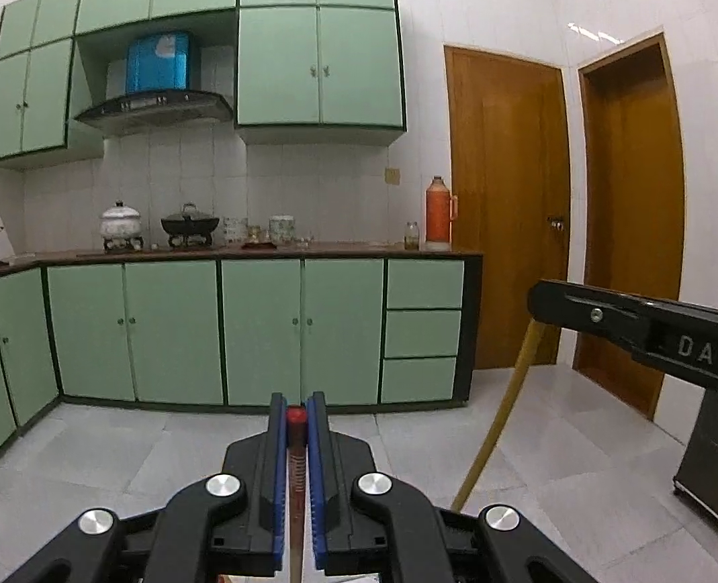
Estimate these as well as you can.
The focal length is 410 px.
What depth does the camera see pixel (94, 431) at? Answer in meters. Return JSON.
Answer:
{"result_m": 1.53}
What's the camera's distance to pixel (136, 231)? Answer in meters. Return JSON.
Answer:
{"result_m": 1.89}
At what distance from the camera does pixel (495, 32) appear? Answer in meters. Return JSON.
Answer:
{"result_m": 2.21}
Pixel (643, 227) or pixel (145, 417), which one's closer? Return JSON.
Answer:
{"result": "pixel (145, 417)"}
